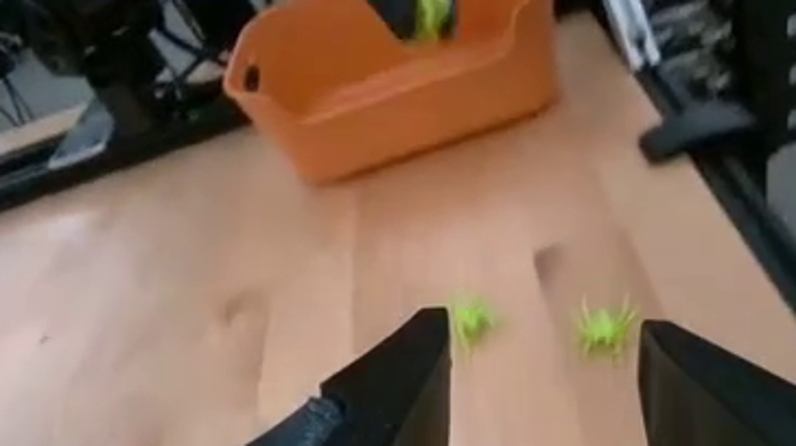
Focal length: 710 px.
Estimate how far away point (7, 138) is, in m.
0.687
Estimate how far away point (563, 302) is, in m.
0.318
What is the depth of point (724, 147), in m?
0.367
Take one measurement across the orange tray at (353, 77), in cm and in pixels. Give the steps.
True size ≈ 18.7 cm
Opposite edges: (246, 112), (552, 7)
Size in the image = √((552 - 246)² + (112 - 7)²) = 324 px
